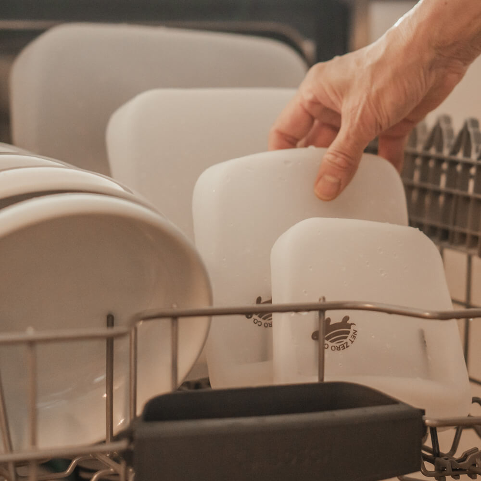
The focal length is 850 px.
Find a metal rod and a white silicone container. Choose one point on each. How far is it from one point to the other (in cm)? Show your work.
Metal rod: at (109, 383), depth: about 53.0 cm
White silicone container: at (252, 234), depth: about 60.4 cm
Gap in the image plane: about 13.0 cm
Depth gap = 60.4 - 53.0 = 7.4 cm
Total distance = sqrt(gap in the image plane^2 + depth gap^2) = sqrt(13.0^2 + 7.4^2) = 15.0 cm
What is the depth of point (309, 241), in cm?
56.3
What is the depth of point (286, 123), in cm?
72.9
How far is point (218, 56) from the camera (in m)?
0.864
